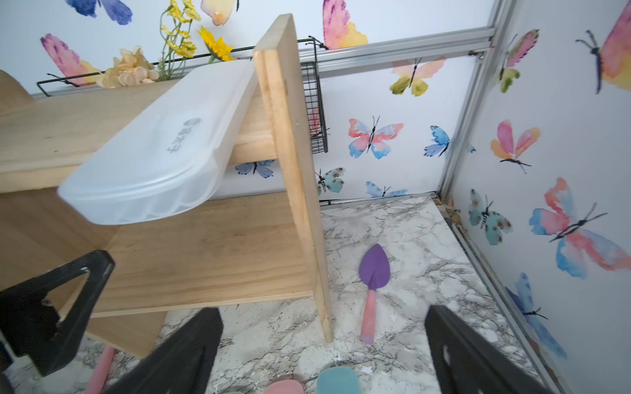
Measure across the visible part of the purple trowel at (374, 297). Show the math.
True span ≈ 18.9 cm
Endpoints: (374, 245), (374, 331)
Span in pixels = 331 - 245 = 86 px
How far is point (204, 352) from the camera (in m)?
0.086
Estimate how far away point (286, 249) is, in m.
0.353
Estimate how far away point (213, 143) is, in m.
0.127
